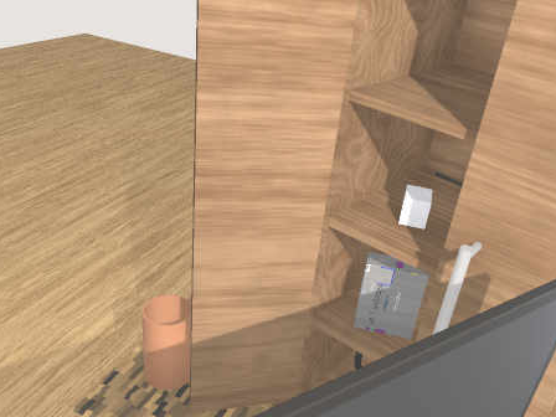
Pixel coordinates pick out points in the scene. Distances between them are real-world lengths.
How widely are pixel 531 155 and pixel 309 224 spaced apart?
9.81 inches

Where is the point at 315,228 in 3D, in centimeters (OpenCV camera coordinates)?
(4.2, 2.3, 61.4)

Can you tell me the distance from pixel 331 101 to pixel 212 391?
39.3 cm

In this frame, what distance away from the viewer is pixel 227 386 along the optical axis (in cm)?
69.9

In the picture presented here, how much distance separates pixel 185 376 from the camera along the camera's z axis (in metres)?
0.749

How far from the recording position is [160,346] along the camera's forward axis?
70.8 cm

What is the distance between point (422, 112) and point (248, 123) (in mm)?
162

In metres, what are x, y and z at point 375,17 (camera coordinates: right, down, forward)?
(0.092, -0.176, 0.529)

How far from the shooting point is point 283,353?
69.3 centimetres

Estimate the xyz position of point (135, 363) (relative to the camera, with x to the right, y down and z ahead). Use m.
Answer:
(-0.200, 0.219, 0.783)

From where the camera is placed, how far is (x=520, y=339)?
33.1 centimetres

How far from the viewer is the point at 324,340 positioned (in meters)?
0.727

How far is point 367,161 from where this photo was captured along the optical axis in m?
0.628

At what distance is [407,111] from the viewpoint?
0.508 metres

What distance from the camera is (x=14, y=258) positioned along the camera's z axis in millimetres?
2576
